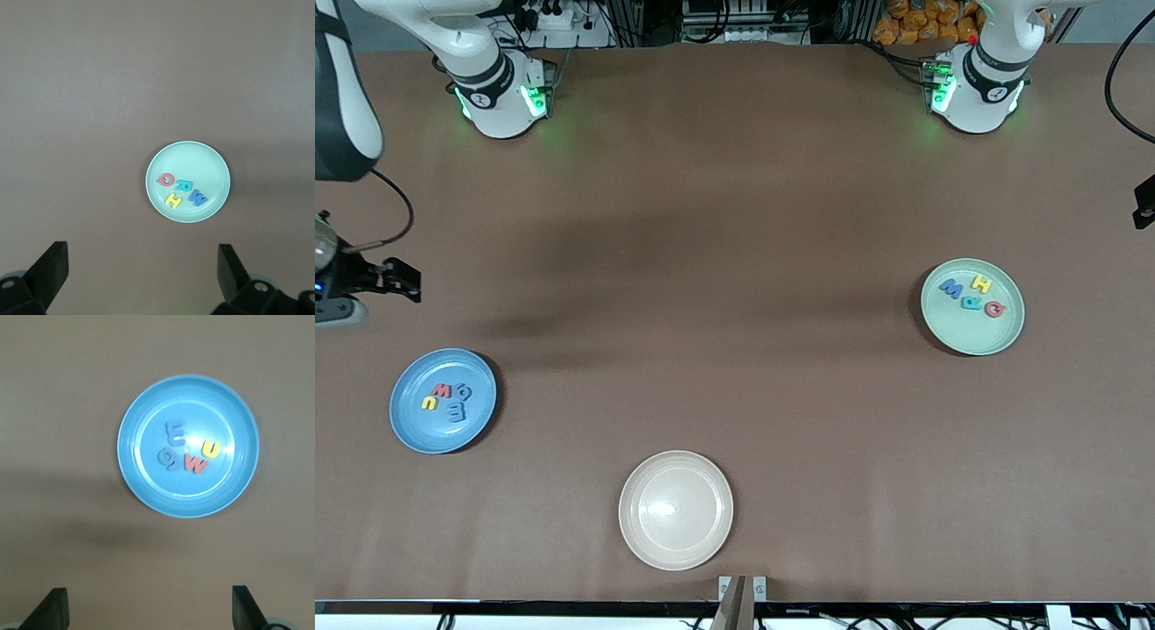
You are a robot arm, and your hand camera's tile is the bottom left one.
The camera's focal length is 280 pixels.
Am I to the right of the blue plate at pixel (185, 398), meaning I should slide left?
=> nope
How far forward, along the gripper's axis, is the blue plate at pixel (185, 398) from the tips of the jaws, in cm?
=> approx. 25.2 cm
